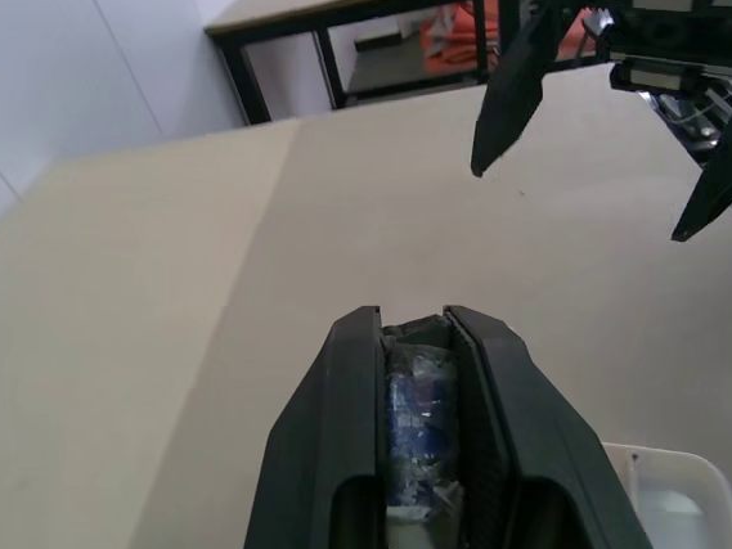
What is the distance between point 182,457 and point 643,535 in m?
0.307

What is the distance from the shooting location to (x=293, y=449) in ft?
0.205

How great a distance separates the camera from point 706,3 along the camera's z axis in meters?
0.181

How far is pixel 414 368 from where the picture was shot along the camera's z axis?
0.081m

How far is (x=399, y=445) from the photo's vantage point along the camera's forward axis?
7.2 cm

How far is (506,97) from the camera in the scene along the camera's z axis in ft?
0.701

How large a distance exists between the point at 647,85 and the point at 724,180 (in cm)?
7.6

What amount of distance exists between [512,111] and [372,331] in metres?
0.170

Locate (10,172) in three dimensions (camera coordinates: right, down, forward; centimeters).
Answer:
(-49.0, -14.1, 71.2)

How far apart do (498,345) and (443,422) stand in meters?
0.014

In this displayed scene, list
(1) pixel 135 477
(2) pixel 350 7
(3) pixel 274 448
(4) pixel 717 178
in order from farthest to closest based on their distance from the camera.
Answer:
(2) pixel 350 7 > (1) pixel 135 477 > (4) pixel 717 178 > (3) pixel 274 448

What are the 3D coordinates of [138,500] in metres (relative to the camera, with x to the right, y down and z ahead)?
(-0.133, 0.132, 0.294)

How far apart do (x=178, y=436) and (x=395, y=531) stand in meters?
0.294

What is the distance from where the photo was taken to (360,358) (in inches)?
2.87

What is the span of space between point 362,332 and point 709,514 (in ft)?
0.714

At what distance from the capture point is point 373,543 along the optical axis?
0.195ft

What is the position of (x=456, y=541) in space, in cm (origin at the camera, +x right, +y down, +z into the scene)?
(1.2, 3.7, 6.9)

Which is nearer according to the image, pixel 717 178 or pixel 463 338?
pixel 463 338

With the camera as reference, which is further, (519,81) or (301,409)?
(519,81)

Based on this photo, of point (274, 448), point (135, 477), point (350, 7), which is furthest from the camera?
point (350, 7)

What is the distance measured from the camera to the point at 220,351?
0.385 meters

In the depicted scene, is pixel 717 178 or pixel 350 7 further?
pixel 350 7

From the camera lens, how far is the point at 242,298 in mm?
432
